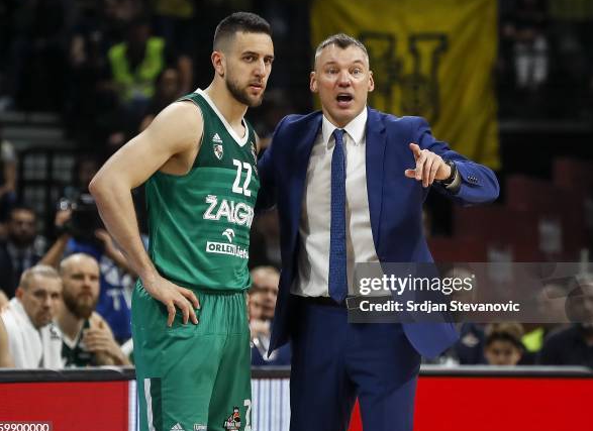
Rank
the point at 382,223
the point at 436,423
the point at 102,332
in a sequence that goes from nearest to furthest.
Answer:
the point at 382,223, the point at 436,423, the point at 102,332

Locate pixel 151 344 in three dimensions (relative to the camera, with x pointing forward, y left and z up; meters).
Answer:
(8.88, 0.52, -0.46)

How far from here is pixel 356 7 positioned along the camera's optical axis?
24.1m

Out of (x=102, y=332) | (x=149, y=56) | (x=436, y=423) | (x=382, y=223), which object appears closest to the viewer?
(x=382, y=223)

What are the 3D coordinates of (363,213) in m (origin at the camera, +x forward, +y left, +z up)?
(9.28, -0.25, 0.01)

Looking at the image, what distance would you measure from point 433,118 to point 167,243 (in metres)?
15.5

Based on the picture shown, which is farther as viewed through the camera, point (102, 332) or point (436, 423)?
point (102, 332)

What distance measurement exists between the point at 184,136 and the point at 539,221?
16532mm

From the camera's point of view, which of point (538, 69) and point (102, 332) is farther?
point (538, 69)

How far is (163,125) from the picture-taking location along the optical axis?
872 cm

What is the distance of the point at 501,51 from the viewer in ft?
89.5

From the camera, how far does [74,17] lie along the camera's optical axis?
85.0ft

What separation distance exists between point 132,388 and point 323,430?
5.33ft

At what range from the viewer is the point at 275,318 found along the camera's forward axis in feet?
31.4

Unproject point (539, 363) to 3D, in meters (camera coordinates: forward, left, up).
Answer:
(15.42, -1.50, -0.91)

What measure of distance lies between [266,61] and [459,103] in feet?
50.4

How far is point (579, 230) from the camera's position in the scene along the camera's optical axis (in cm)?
2549

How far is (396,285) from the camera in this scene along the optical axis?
9219mm

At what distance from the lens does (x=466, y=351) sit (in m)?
16.2

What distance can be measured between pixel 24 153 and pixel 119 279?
6.92 metres

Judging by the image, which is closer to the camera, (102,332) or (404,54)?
(102,332)

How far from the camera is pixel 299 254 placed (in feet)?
31.1

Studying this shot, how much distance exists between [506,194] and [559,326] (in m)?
10.4
